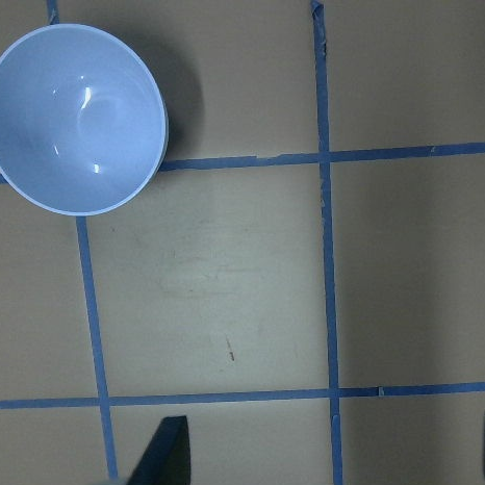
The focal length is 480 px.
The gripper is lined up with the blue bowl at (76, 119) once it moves 21.6 centimeters left and 14.6 centimeters up.
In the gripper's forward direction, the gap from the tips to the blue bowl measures 30.0 centimeters.
